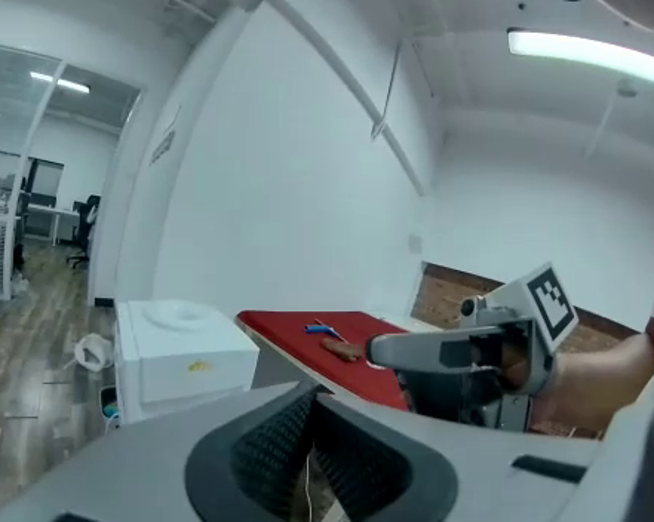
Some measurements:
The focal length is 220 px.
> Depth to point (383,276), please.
200 centimetres
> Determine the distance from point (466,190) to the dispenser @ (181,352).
289 centimetres
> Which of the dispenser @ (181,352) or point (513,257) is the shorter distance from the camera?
The dispenser @ (181,352)
